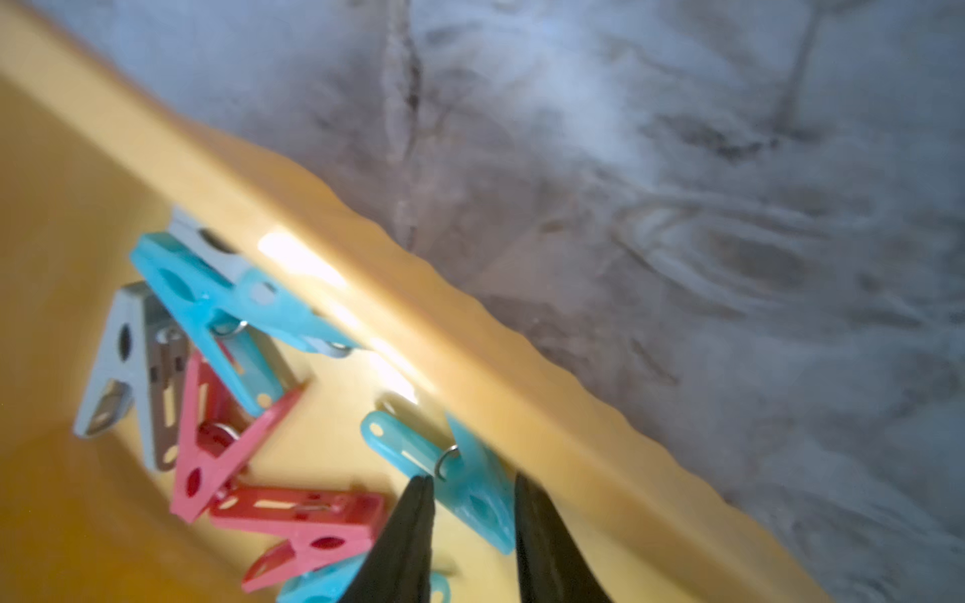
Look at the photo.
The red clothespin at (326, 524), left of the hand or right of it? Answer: Left.
